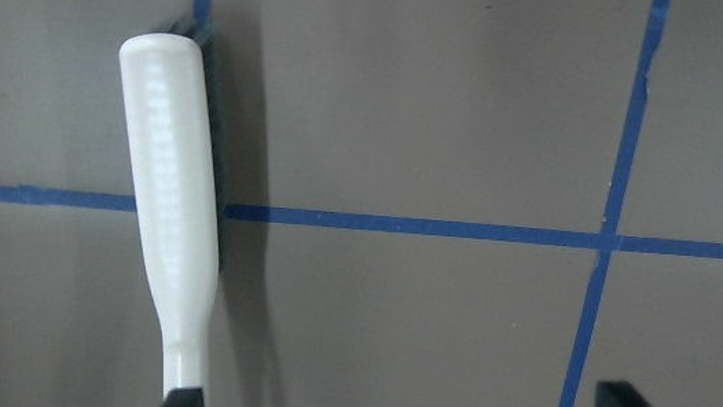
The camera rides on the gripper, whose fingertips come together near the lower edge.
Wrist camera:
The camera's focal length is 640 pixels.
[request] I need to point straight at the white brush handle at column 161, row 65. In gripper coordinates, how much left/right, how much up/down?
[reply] 99 mm to the left, then 93 mm up
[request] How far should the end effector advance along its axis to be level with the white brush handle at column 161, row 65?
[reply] 142 mm
